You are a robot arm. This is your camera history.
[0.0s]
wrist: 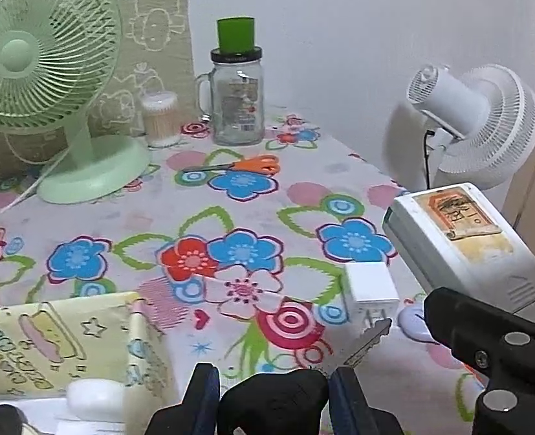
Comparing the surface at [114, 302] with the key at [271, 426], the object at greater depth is the surface at [114, 302].
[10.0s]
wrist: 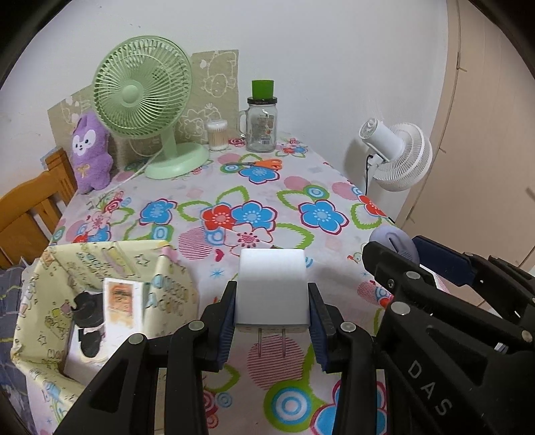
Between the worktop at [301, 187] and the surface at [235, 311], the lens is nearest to the surface at [235, 311].
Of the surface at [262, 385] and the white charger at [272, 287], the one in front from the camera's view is the white charger at [272, 287].
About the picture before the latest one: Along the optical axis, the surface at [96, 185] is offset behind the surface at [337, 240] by eight centimetres.
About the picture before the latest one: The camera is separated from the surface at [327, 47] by seventy-one centimetres.
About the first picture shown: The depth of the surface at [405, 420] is twenty-three centimetres.
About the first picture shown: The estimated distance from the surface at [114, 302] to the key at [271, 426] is thirteen centimetres.
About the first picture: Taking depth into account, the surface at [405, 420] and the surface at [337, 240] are twenty centimetres apart.
